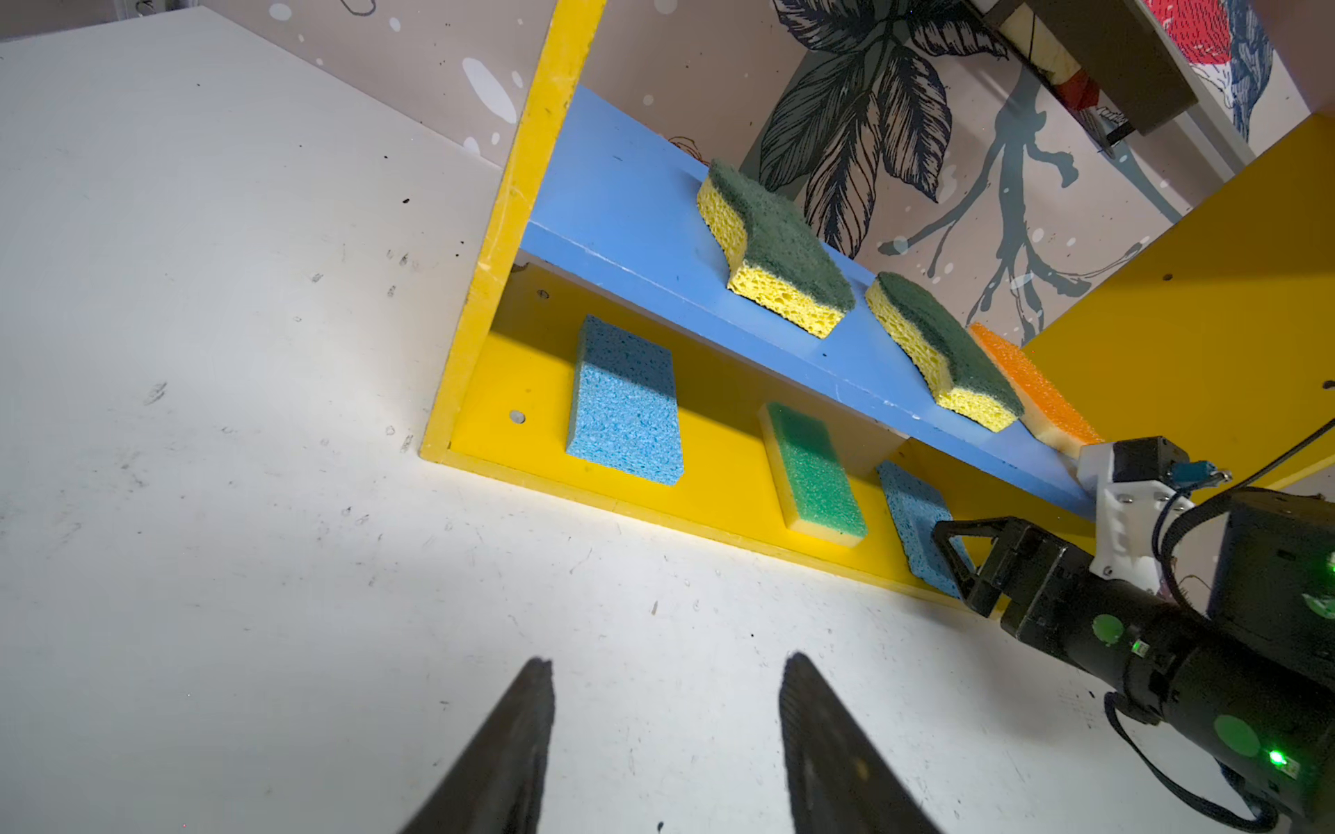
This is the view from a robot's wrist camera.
- If the image were rotated a full 360 degrees, which side would the orange sponge at [1054, 421] be on, left or right?
- Right
- Which way should the gripper drift, right or left, to steer clear of the orange sponge at [1054, 421]?
- Left
